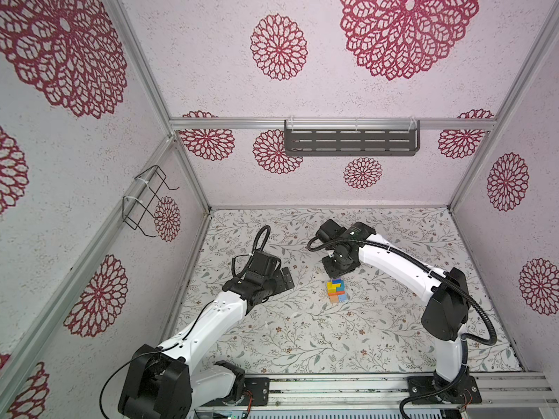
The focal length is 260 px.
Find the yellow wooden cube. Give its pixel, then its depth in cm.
(330, 284), 89.7 cm
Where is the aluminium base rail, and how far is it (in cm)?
(521, 390), 77.3 cm
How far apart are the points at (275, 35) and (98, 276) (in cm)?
82.1
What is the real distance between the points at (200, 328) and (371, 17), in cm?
89.6
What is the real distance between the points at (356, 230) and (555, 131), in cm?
66.1
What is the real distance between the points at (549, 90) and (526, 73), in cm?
10.1
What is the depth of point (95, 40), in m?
0.655
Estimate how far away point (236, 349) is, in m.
0.834
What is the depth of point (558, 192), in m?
0.736
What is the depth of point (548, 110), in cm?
76.7
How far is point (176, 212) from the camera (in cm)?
103.4
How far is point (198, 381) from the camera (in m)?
0.522
